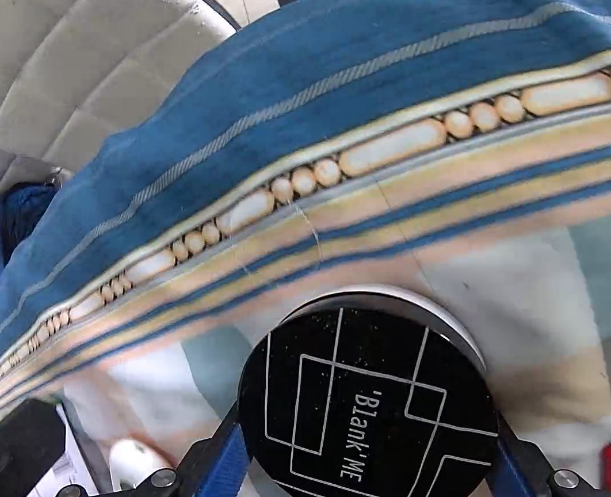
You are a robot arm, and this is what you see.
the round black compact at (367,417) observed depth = 7.7 centimeters
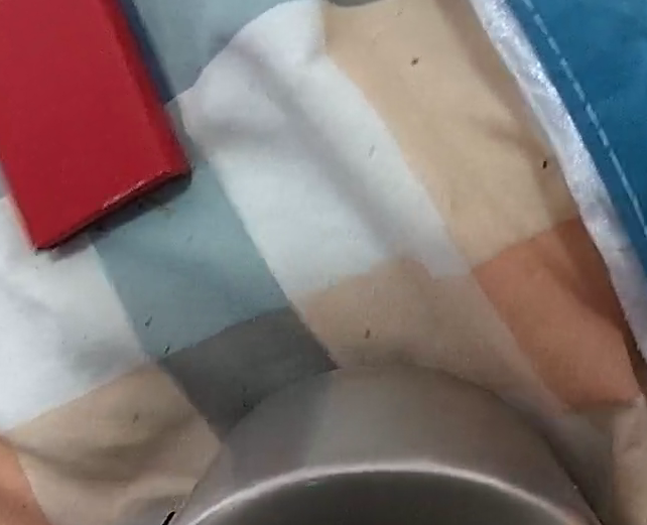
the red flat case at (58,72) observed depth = 10.1 centimeters
